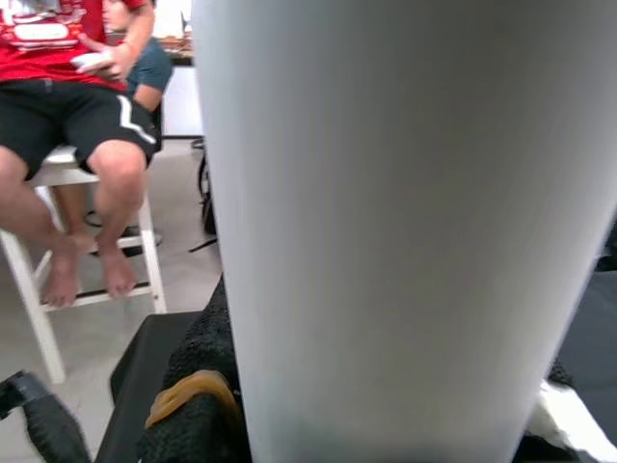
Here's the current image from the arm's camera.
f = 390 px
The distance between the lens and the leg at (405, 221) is 5 centimetres.
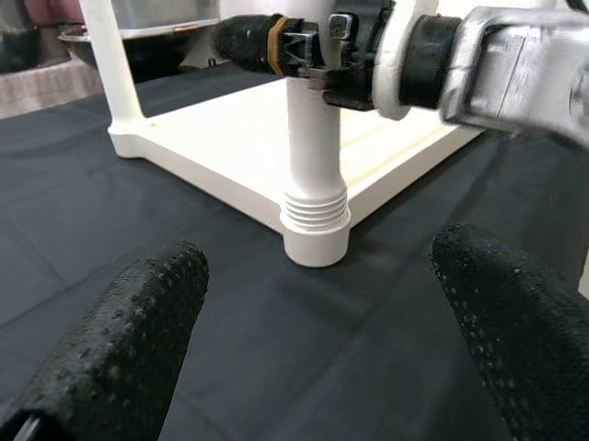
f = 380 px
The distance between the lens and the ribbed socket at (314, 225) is 26 centimetres.
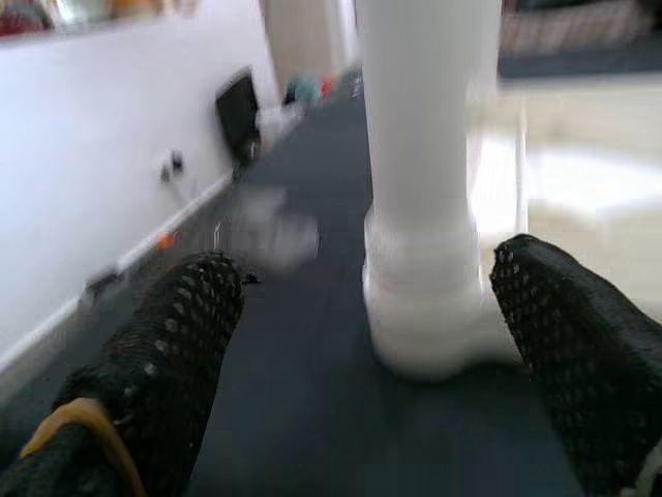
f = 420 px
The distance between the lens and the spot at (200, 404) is 7 centimetres.
